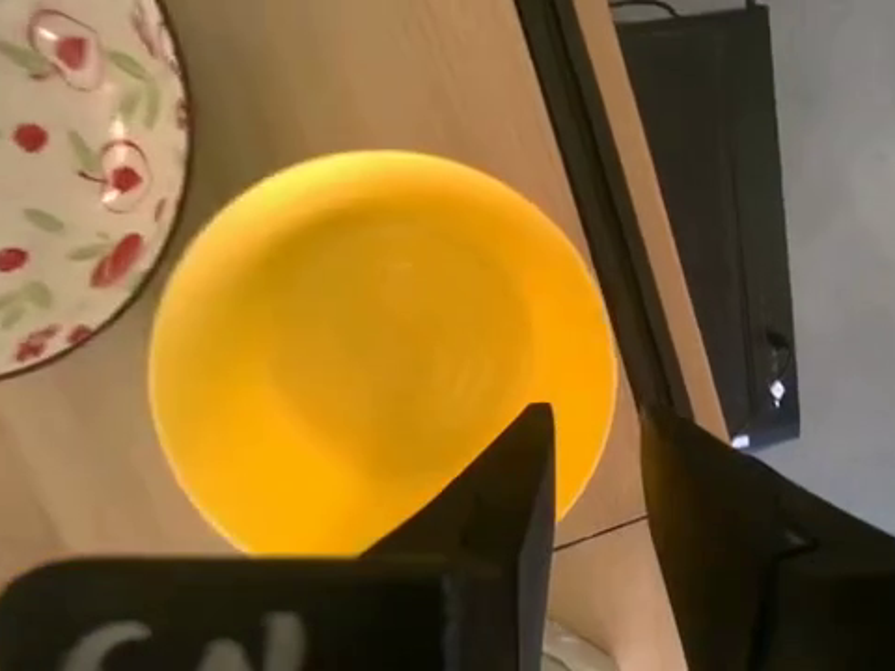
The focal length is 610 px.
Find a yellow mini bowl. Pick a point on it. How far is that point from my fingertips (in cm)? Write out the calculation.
Where the fingertips would meet: at (590, 438), depth ≈ 10.9 cm
Yellow mini bowl: at (379, 310), depth ≈ 21.0 cm
Forward = object depth − fingertip depth = 21.0 − 10.9 = 10.1 cm
Right of the fingertips ≈ -6.3 cm
Down from the fingertips ≈ -2.7 cm
Distance = √(forward² + right² + down²) = √(10.1² + (-6.3)² + (-2.7)²) = 12.2 cm
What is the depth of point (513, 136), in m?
0.210
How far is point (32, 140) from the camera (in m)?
0.172
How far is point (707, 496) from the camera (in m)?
0.075
